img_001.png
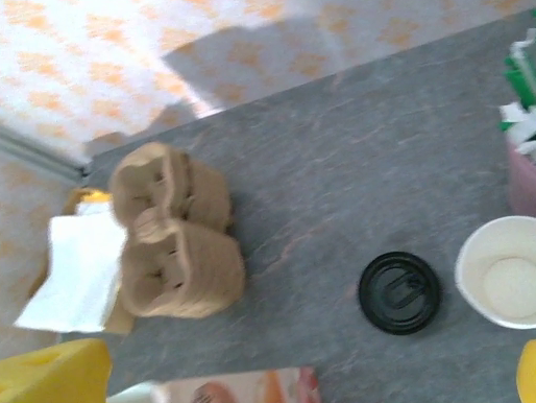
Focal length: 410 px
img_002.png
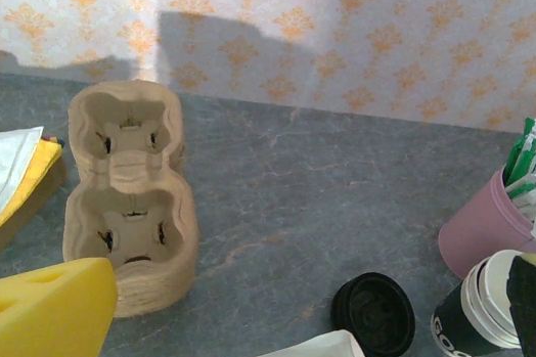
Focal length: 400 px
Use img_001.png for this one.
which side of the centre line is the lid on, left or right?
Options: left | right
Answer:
right
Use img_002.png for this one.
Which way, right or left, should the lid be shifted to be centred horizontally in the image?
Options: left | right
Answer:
left
